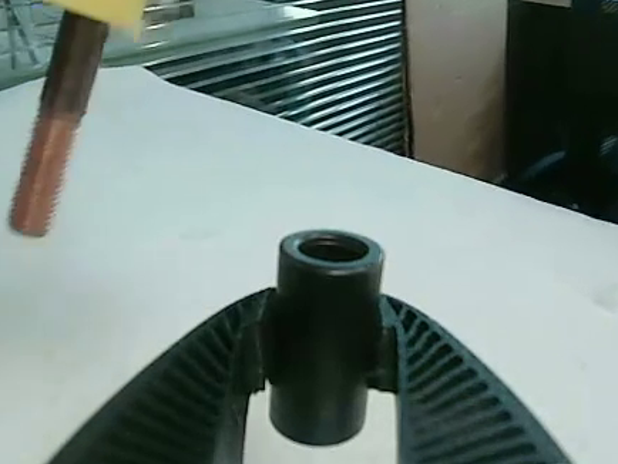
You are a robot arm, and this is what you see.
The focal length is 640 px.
Input: whats closer to the camera the spot at <88, 383> or the spot at <444, 451>
Output: the spot at <444, 451>
Input: The spot at <54, 289> or the spot at <245, 228>, which one's closer?
Output: the spot at <54, 289>
Input: Using depth, how far is the spot at <88, 383> from the spot at <54, 289>?
Output: 0.081 m
Input: What is the depth value of the spot at <541, 340>?
Output: 0.322 m
Input: Distance from camera: which is greater, the spot at <269, 372> or the spot at <563, 396>?
Output: the spot at <563, 396>
Input: What's the as-the-crow-flies distance from the spot at <269, 372> to the spot at <245, 228>?
Output: 0.290 m
